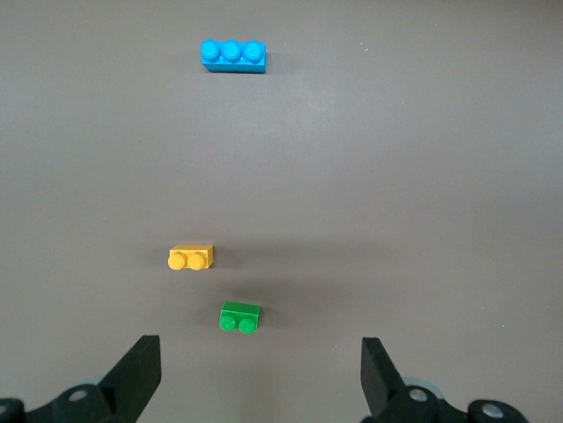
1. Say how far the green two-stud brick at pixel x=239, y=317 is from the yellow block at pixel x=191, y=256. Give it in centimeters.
roughly 12.7 cm
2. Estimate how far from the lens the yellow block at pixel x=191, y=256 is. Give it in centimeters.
roughly 52.8 cm
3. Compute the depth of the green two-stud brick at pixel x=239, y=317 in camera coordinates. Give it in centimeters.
roughly 55.3 cm
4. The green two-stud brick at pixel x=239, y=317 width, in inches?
roughly 2.5 in
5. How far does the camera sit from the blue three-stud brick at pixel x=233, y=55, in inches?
roughly 19.2 in
